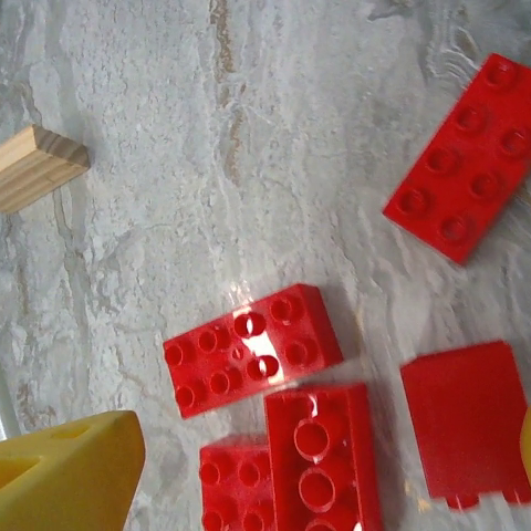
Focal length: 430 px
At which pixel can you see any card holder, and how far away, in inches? I'd need a view that shows the card holder, and this one doesn't.
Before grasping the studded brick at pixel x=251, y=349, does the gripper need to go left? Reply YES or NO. YES.
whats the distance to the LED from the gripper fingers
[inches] I can't tell, because I don't see any LED.
